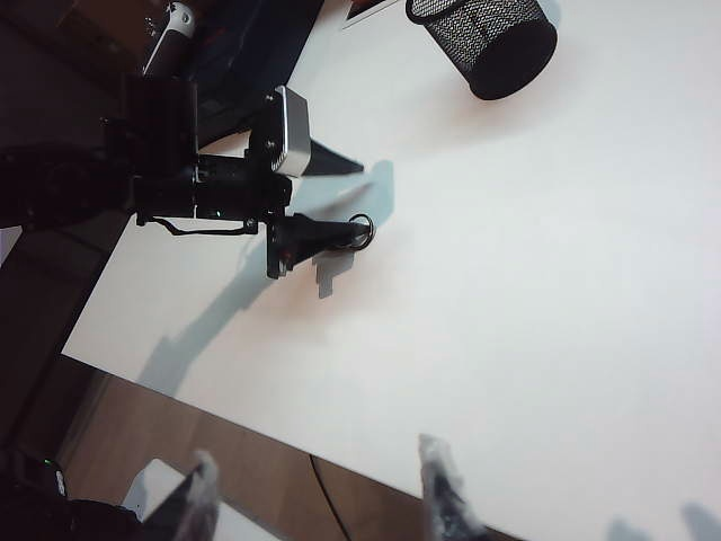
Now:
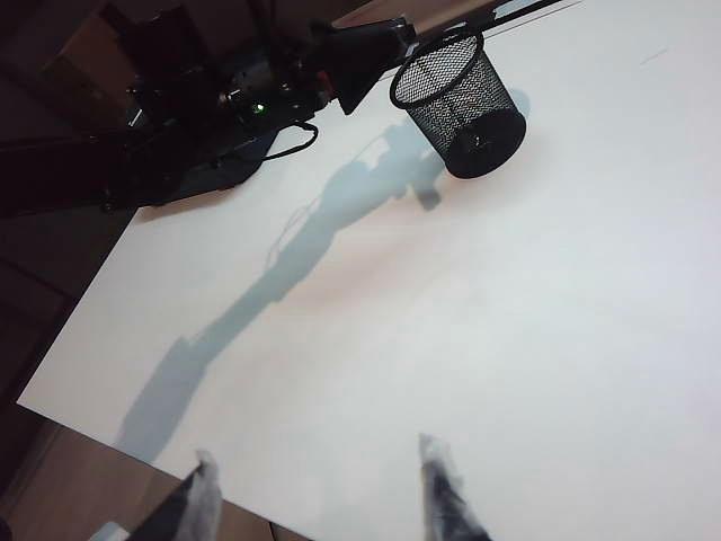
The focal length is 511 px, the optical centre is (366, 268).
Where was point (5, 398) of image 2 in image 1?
[53, 349]
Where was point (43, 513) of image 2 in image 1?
[99, 456]
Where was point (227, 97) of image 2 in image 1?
moved
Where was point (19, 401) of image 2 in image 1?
[63, 352]
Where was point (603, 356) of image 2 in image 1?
[641, 278]
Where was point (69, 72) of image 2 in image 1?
[84, 26]
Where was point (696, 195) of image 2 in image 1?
out of view
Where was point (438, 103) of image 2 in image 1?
[458, 14]
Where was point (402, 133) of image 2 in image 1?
[422, 57]
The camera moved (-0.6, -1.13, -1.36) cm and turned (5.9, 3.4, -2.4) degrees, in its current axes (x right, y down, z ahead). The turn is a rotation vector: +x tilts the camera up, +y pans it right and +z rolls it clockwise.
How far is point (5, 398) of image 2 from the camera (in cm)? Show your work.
In image 1: (53, 349)
Lens distortion: small
Corrected for the turn = (53, 349) rotated by (-5.9, -3.4, 2.4) degrees = (-2, 394)
Shift in x = -2 - 5 = -7 px, too small to triangulate
Depth by eye ≈ 246.7 cm
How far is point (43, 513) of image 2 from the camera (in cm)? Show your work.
In image 1: (99, 456)
Lens distortion: small
Corrected for the turn = (99, 456) rotated by (-5.9, -3.4, 2.4) degrees = (36, 513)
Shift in x = 36 - 43 = -7 px, too small to triangulate
Depth by eye ≈ 210.4 cm
